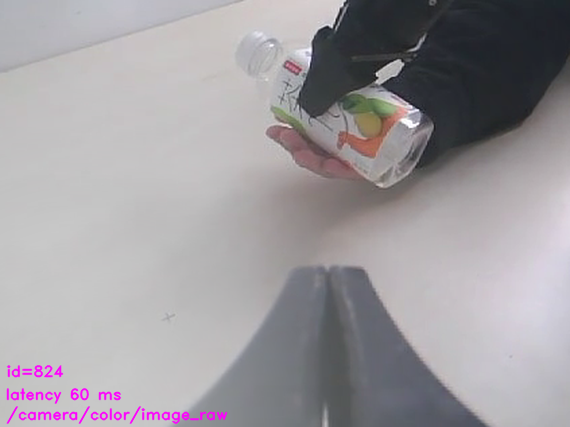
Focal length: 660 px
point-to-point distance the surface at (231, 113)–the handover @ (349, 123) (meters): 0.24
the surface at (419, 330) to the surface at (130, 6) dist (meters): 0.54
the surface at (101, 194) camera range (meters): 0.58
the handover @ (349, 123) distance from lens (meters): 0.48
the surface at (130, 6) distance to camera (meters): 0.80
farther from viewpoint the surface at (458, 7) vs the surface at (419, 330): surface at (458, 7)
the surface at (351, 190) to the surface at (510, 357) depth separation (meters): 0.13
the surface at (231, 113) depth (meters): 0.69
